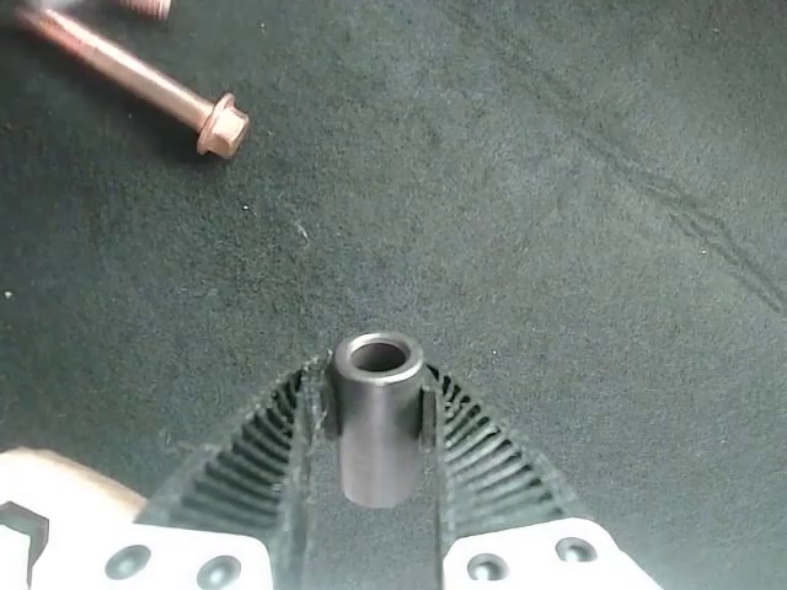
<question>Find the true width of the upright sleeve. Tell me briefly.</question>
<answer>Width-wise, the upright sleeve comes in at 0.018 meters.</answer>
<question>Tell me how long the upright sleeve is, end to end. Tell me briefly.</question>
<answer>The actual length of the upright sleeve is close to 0.041 meters.</answer>
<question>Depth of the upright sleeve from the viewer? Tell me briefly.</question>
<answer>The camera is separated from the upright sleeve by 0.121 meters.</answer>
